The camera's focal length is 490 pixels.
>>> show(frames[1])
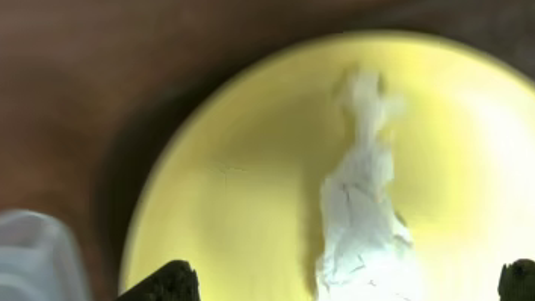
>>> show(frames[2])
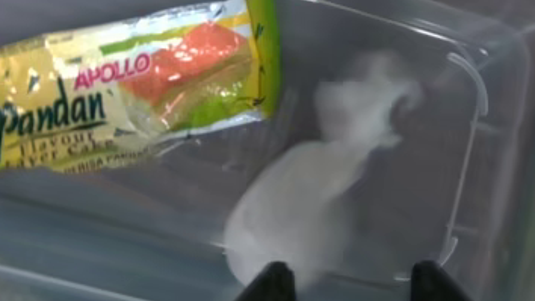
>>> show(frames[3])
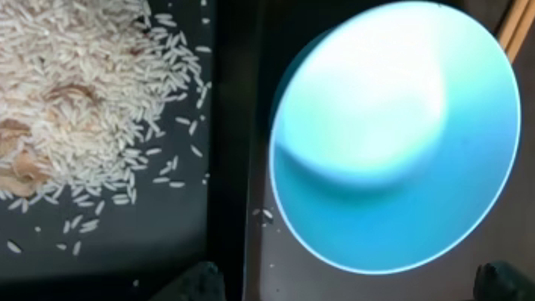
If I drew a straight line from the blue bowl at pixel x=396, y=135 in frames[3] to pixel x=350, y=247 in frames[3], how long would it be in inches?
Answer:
2.5 inches.
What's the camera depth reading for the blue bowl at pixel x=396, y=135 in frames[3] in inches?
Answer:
9.8 inches.
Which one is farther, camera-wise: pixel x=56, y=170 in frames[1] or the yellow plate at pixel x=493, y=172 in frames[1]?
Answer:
Pixel x=56, y=170 in frames[1].
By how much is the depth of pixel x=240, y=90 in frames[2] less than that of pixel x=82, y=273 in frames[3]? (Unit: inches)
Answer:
1.4 inches.
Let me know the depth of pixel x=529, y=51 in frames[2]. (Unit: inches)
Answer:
8.2 inches.
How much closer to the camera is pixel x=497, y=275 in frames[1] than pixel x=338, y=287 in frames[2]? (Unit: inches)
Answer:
1.1 inches.
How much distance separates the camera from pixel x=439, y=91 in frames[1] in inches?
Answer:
7.3 inches.
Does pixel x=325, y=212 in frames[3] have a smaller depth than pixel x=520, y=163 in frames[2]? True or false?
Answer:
False.
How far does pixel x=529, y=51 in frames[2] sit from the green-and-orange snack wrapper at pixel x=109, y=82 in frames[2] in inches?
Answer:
7.1 inches.
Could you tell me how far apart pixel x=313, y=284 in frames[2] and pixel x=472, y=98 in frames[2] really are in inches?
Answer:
4.2 inches.
